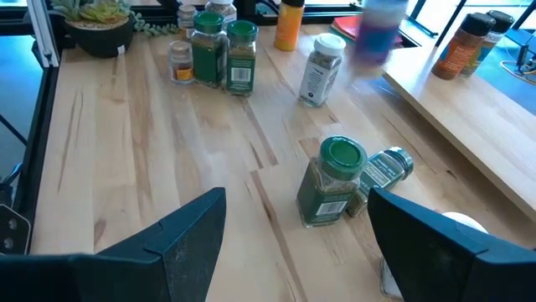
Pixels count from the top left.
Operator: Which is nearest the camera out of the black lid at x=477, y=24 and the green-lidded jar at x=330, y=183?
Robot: the green-lidded jar
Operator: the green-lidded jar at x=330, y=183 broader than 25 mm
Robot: yes
